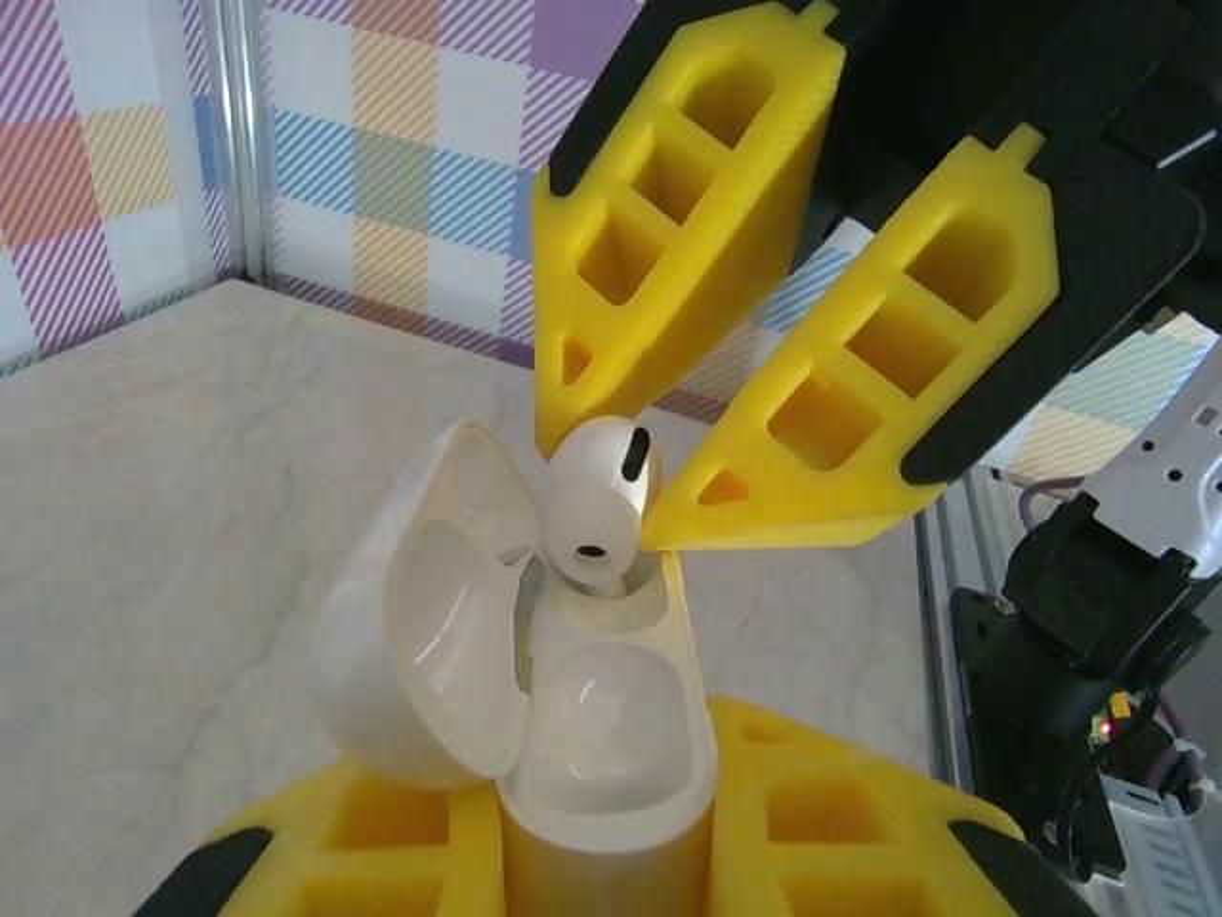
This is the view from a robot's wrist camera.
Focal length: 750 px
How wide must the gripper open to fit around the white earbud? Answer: It measures about 0.5 inches.
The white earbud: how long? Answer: My estimate is 0.9 inches.
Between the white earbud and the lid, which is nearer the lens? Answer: The nearer one is the lid.
